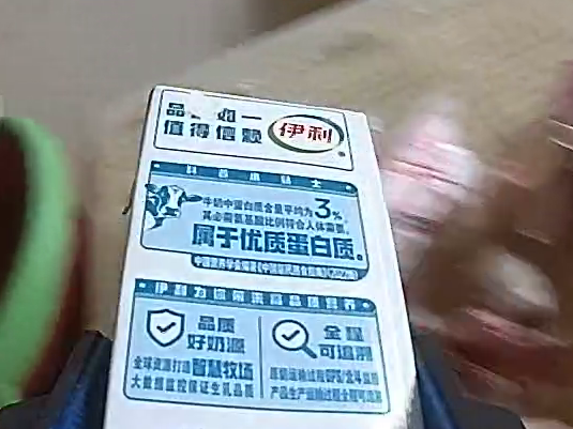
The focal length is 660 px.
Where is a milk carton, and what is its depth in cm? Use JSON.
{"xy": [260, 354], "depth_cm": 10.5}
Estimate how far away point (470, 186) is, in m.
0.23
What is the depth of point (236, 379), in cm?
10.1
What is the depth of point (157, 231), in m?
0.12
